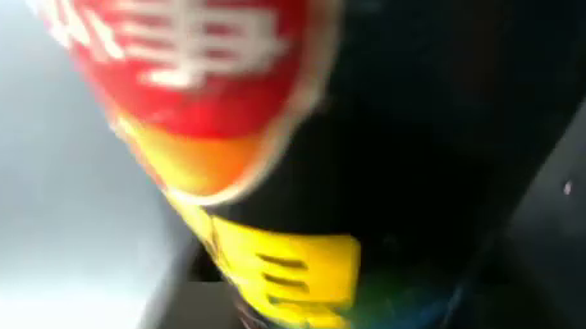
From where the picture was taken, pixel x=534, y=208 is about 0.186 metres away.
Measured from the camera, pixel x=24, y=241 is 0.222 metres away.
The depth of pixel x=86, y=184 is 0.237 metres.
